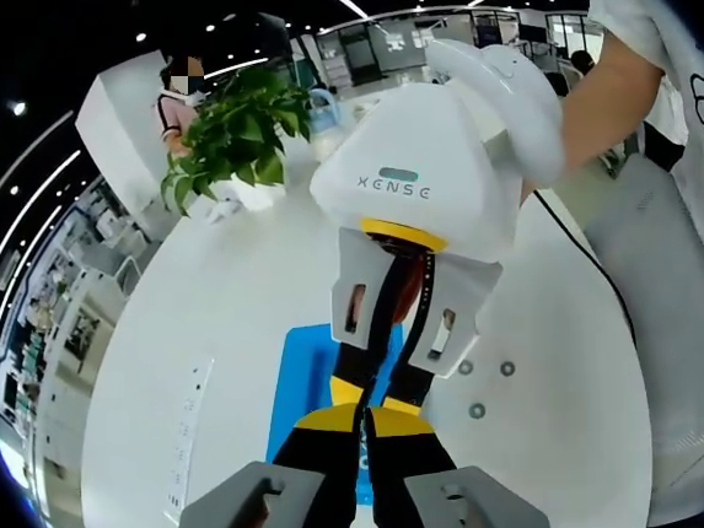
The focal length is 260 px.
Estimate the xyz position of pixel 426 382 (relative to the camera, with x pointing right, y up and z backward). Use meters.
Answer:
(0.046, -0.073, -0.144)

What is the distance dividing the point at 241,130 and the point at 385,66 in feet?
17.081

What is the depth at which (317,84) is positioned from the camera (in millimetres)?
1400

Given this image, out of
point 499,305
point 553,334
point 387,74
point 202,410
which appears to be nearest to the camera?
point 553,334

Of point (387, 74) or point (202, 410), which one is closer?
point (202, 410)

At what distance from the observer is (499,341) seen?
23.9 cm

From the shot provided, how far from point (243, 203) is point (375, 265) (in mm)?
594

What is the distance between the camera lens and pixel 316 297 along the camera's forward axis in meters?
0.371

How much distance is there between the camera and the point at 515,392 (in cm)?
19.8

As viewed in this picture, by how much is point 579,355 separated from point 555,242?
0.561ft

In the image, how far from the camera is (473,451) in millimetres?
177

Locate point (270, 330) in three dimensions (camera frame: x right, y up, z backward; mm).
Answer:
(-119, -97, -358)

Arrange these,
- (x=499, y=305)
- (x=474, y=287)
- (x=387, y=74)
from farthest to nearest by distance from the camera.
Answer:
(x=387, y=74) > (x=499, y=305) > (x=474, y=287)

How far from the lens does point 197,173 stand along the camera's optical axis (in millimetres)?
438

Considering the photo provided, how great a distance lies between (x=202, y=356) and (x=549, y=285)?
1.749 ft

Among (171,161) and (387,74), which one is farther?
(387,74)

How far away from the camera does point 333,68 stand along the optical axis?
13.099ft

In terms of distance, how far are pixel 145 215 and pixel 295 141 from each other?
202.1cm

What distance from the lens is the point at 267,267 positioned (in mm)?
459

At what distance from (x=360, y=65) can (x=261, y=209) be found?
5.071 m

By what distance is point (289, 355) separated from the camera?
258 millimetres

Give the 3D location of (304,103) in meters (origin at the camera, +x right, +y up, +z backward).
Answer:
(-0.110, 0.358, -0.494)

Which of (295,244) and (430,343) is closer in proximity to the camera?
(430,343)
